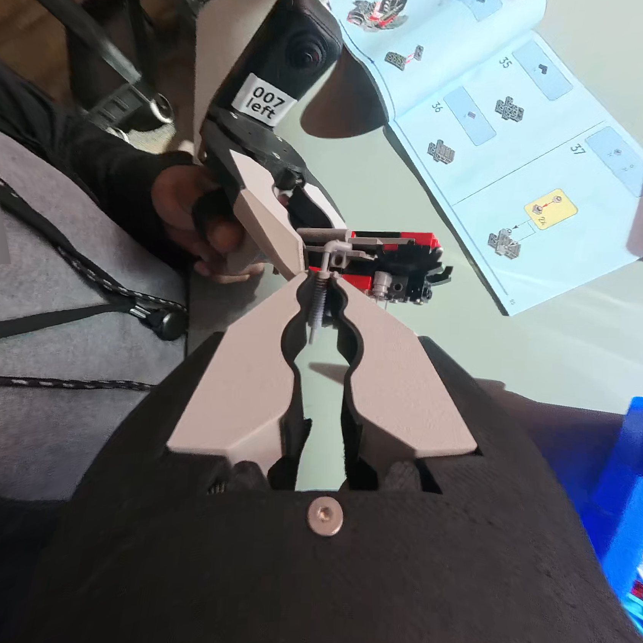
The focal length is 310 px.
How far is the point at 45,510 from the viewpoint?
19.5cm

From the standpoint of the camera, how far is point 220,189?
19.0 centimetres

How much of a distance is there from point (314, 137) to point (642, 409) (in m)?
0.32

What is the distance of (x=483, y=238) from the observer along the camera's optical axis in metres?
0.23

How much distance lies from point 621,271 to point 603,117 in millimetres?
113

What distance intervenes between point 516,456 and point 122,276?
0.29 meters

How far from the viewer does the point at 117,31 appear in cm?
150.5

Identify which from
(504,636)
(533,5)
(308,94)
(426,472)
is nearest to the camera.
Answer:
(504,636)

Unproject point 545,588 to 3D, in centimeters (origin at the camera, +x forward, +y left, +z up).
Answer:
(4.5, -3.2, -3.8)

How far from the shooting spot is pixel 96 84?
4.654 ft

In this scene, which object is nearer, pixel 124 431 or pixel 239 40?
pixel 124 431

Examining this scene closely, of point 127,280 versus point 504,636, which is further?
point 127,280

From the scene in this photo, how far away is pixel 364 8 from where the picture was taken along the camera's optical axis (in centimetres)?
29.0

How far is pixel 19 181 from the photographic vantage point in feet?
0.68

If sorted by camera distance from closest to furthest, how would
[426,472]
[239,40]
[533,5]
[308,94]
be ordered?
[426,472], [533,5], [308,94], [239,40]

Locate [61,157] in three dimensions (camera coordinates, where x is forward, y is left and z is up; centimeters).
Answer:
(29.9, 25.7, 16.3)

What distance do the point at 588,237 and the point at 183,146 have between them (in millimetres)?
1868

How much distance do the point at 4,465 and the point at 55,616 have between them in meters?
0.21

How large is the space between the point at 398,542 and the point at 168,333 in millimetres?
298

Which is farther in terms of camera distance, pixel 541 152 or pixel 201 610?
pixel 541 152

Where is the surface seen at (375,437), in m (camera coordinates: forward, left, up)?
(0.071, -0.012, -0.026)

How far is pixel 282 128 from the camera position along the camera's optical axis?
310 millimetres

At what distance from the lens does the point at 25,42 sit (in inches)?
89.42
